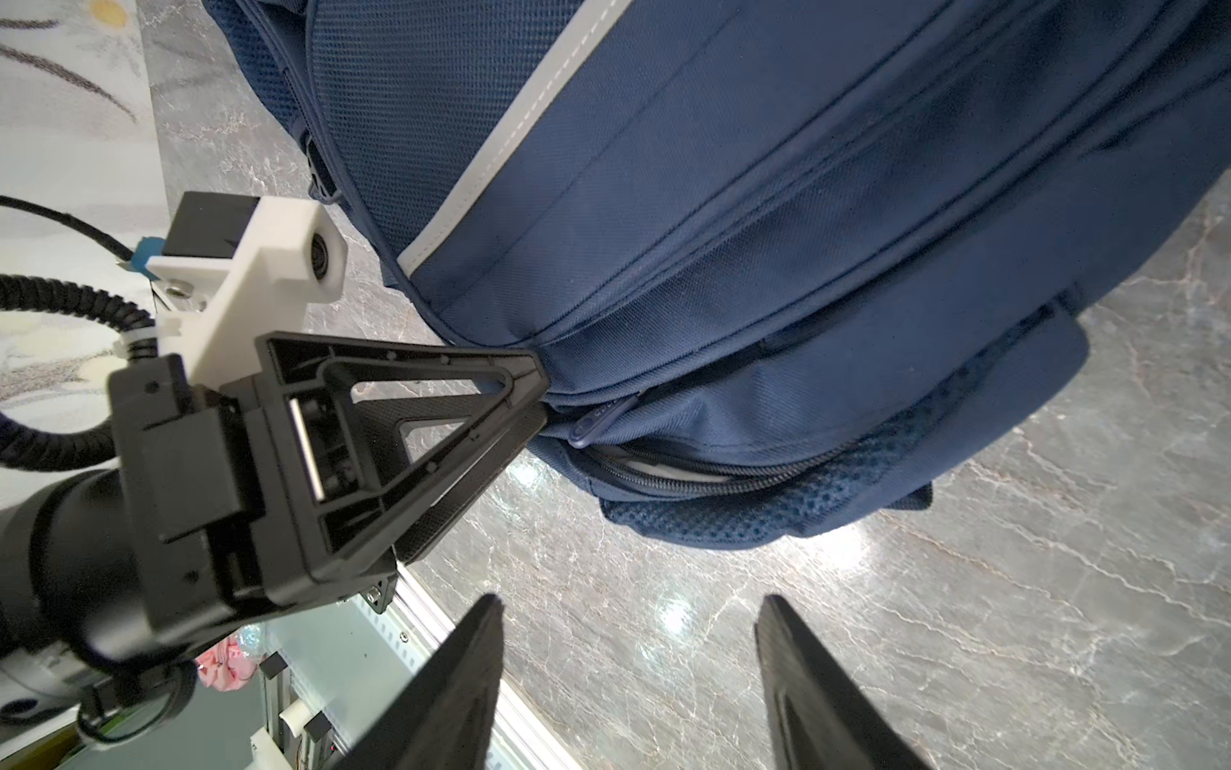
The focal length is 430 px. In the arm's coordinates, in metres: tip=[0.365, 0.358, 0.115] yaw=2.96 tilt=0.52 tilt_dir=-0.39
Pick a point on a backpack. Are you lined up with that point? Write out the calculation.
Backpack: at (792, 220)
Where the gripper would land: (717, 468)
Error right in the image ≈ 0.015 m
Error up in the image ≈ 0.077 m
Image right, in the arm's axes = (cos(yaw), sin(yaw)) = (cos(2.96), sin(2.96)) = (-0.984, 0.181)
Image up, in the arm's axes = (-sin(yaw), cos(yaw)) = (-0.181, -0.984)
Move = error right · image right + error up · image up = 0.015 · (-0.984, 0.181) + 0.077 · (-0.181, -0.984) = (-0.029, -0.073) m
Target = tip + move = (0.365, 0.358) + (-0.029, -0.073) = (0.336, 0.285) m
Length of the move = √((-0.029)² + (-0.073)²) = 0.079 m
Lined up (within 0.02 m)? 0.079 ≥ 0.02, so no
